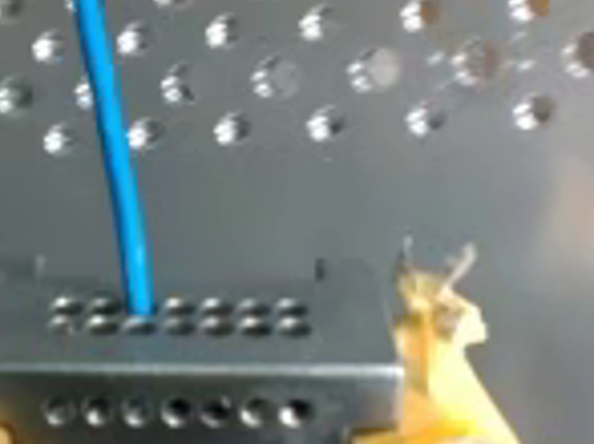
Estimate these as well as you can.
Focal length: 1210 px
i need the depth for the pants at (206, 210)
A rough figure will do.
I can't spot any pants.
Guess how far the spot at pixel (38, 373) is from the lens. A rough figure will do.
roughly 116 millimetres
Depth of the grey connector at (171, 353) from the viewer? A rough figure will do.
roughly 118 millimetres
